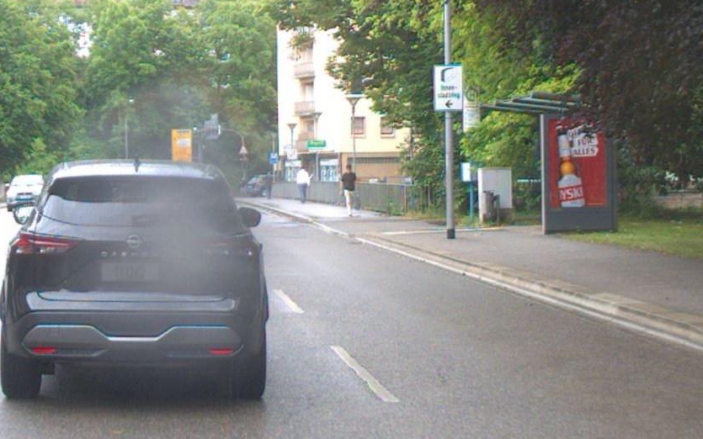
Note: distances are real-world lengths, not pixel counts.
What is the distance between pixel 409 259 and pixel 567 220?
201 inches

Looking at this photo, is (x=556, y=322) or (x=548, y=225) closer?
(x=556, y=322)

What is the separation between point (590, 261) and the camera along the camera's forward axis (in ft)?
67.2

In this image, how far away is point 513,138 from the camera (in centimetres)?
3520

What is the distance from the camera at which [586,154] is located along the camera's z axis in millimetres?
28619

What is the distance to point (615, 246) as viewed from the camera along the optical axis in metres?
23.3

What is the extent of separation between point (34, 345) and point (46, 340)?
0.09 meters

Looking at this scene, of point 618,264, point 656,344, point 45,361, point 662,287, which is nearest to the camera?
point 45,361

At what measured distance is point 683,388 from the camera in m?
10.2

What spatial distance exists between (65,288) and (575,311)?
331 inches

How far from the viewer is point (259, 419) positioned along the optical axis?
340 inches

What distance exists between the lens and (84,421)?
842cm

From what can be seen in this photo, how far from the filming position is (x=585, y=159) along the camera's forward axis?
28645 mm

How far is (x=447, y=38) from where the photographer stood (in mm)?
37844

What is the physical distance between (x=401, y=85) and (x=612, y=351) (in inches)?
1265

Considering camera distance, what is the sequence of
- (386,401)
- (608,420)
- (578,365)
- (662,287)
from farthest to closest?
(662,287) → (578,365) → (386,401) → (608,420)

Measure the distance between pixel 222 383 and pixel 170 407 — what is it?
1.17 ft

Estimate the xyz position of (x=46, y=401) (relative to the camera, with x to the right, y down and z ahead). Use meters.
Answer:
(-1.94, 1.12, 8.58)

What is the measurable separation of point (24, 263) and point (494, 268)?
12.9 metres

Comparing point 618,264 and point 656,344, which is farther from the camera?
point 618,264

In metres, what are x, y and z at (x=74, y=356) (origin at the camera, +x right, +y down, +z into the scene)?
(-1.71, 0.81, 8.33)

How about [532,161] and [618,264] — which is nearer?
[618,264]

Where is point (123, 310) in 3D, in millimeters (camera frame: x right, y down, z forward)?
(-1421, 544, 8404)
